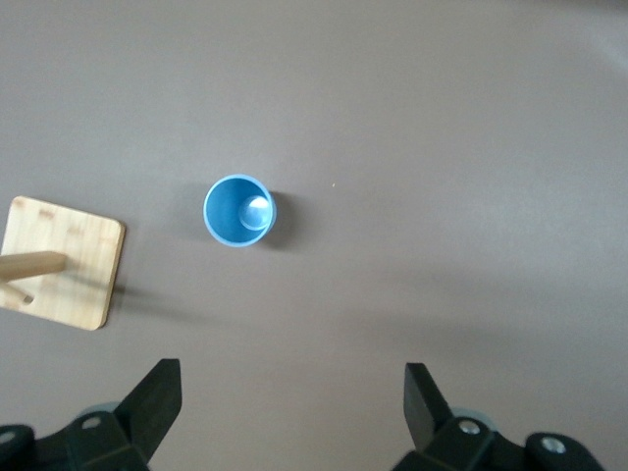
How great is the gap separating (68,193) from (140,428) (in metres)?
0.521

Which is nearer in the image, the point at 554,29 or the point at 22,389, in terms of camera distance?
the point at 554,29

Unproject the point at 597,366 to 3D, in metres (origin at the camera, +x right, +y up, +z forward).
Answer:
(0.383, -0.173, 0.515)

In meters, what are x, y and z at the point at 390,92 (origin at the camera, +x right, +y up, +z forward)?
(0.098, 0.198, 0.510)

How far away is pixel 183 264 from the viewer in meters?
0.530

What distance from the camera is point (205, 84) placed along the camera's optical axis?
51.8cm

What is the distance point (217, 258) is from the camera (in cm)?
52.8

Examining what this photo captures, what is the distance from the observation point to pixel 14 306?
528 millimetres

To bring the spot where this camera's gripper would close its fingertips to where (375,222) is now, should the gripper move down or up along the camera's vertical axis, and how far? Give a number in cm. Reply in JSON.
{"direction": "up", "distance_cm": 8.6}

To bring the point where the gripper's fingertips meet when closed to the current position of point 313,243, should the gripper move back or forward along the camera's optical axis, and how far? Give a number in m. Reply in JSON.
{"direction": "forward", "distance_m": 0.358}

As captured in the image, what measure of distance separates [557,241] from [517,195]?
0.273ft

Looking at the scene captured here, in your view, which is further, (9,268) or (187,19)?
(187,19)

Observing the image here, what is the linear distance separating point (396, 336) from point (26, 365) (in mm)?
531

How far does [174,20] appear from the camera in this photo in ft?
1.690

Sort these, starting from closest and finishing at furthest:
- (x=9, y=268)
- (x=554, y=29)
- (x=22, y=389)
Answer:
(x=9, y=268) < (x=554, y=29) < (x=22, y=389)

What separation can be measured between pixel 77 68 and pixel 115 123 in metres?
0.093

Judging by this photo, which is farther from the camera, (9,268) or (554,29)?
(554,29)

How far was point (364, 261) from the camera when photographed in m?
0.521

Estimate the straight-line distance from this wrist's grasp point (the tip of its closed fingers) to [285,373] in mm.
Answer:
389

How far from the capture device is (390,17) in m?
0.505

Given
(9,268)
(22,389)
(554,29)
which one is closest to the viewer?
(9,268)

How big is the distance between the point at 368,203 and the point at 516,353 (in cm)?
29.0

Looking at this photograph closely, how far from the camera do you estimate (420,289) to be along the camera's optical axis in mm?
520

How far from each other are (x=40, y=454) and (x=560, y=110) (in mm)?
611

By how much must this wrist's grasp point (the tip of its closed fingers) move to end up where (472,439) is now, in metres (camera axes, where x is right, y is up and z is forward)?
(0.051, 0.009, -0.064)

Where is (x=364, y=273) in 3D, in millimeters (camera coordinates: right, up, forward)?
(65, -46, 521)

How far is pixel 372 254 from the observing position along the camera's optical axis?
0.520 m
